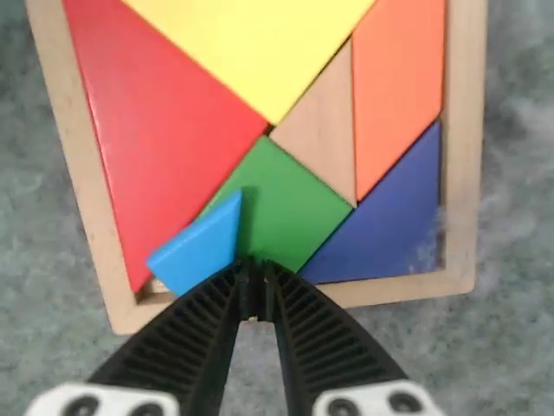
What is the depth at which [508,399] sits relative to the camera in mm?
156

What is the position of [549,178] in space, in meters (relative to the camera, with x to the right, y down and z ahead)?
(0.092, -0.008, 0.131)

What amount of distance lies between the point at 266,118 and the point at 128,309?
0.256 feet

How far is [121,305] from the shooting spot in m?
0.13

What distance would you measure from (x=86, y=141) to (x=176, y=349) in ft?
0.22

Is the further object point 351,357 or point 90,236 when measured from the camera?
point 90,236

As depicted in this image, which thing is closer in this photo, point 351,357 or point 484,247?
point 351,357

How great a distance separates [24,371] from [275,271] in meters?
0.11

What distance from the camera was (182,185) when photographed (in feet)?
0.39

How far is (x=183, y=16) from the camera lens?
10.7cm

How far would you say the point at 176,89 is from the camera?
0.11m

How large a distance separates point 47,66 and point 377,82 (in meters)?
0.09

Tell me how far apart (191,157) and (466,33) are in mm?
87

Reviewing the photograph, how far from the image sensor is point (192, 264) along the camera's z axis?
0.389ft

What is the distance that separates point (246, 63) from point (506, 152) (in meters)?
0.09

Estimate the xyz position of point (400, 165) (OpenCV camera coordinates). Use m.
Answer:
(0.040, -0.012, 0.123)

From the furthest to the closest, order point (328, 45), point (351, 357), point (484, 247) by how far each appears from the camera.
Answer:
point (484, 247)
point (328, 45)
point (351, 357)

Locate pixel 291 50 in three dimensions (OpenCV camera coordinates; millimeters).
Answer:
(5, -43, 110)

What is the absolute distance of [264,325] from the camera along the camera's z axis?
144 mm

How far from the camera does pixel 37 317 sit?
5.61 inches

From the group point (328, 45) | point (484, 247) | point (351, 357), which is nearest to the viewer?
point (351, 357)

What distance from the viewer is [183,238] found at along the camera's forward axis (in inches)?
4.58
